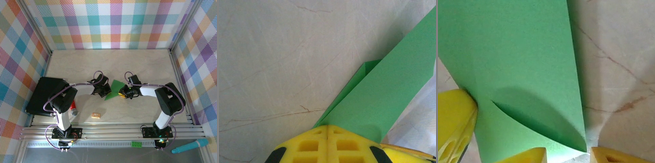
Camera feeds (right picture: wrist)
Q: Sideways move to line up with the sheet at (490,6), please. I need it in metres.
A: left 0.028 metres
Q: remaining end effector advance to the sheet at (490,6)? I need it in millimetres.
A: 22 millimetres
